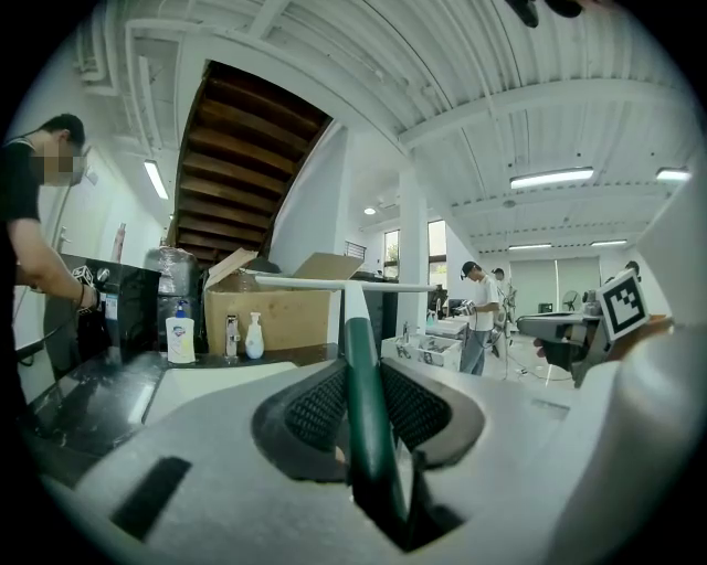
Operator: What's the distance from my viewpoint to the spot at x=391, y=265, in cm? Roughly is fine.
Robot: roughly 622 cm
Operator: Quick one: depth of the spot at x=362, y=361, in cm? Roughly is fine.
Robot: roughly 10 cm
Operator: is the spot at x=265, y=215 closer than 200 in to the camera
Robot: yes
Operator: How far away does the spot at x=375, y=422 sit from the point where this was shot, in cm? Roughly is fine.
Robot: roughly 7 cm
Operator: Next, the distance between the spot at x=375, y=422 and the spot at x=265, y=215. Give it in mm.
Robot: roughly 2395 mm
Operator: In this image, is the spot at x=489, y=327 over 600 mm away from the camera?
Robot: yes
